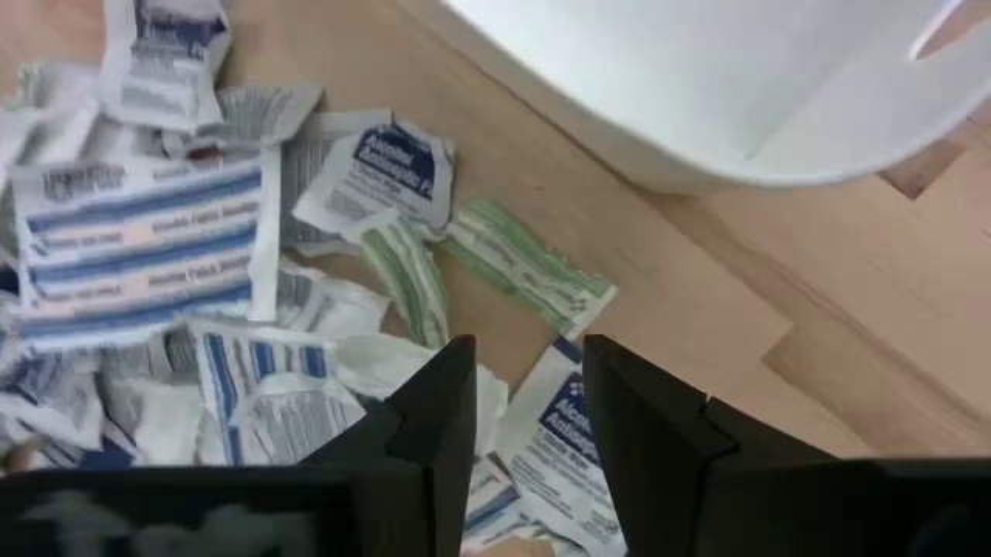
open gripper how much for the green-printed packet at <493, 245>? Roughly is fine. Around 2 cm
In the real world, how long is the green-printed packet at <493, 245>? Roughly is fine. Around 5 cm
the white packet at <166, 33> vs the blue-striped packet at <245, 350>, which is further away The white packet
